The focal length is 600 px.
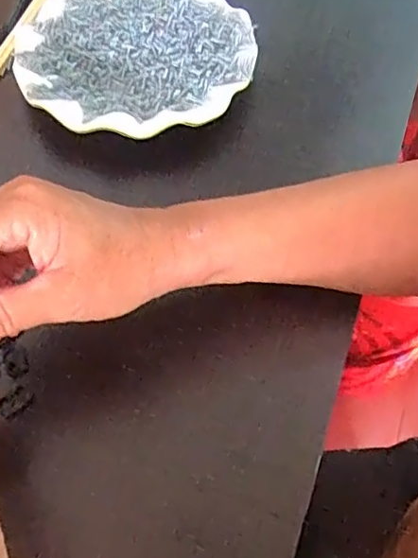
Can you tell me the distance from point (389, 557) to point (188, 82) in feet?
1.140

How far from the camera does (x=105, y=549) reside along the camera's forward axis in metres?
0.346

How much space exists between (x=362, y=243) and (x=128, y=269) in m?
0.132

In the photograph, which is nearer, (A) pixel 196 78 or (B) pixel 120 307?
(B) pixel 120 307

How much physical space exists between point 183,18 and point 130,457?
1.104 ft

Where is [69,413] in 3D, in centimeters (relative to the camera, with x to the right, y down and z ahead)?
(-8.2, 7.8, 35.1)

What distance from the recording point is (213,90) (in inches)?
16.73

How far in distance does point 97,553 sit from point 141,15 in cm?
38.8

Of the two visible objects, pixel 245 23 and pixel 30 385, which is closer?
pixel 30 385

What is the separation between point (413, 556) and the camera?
379 millimetres

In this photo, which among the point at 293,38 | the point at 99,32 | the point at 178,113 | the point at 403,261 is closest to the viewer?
the point at 403,261

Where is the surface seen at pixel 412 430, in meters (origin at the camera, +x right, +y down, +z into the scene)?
(0.366, 0.271, 1.132)

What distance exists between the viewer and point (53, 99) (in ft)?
1.368

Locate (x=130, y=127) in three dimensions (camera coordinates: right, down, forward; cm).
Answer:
(-5.5, -10.6, 40.6)

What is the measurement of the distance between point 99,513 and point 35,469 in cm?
4.5

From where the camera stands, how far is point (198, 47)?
0.447 meters

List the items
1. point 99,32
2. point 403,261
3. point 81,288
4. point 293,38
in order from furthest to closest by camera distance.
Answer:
1. point 293,38
2. point 99,32
3. point 403,261
4. point 81,288

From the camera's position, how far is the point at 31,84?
0.420 meters

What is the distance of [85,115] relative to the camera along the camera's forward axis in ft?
1.363

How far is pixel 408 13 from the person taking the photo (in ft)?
1.970

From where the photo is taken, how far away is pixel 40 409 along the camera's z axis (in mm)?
344

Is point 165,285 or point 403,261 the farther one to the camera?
point 403,261

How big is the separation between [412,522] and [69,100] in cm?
36.5
